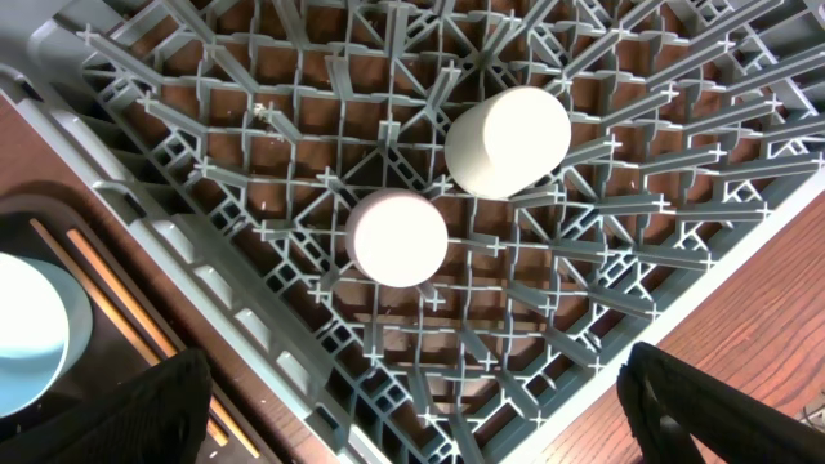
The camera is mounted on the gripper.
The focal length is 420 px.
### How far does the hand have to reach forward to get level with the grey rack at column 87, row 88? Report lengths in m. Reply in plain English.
0.265 m ahead.

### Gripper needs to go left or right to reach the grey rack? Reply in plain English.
Left, as far as I can tell.

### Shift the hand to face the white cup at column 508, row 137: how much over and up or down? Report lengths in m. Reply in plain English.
Move 0.060 m to the right and 0.016 m up.

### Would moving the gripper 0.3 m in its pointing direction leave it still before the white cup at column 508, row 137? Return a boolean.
false

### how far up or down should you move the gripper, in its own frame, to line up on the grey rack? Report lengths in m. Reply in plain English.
Shift 0.038 m up to line up.

